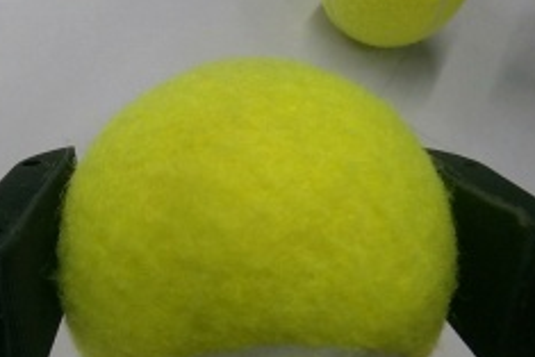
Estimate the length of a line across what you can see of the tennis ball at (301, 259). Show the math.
Actual size ≈ 5.2 cm
Opposite edges: (60, 259), (454, 259)
Size in pixels = 454 − 60 = 394 px
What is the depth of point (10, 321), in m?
0.072
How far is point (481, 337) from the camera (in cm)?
8.3
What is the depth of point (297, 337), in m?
0.053
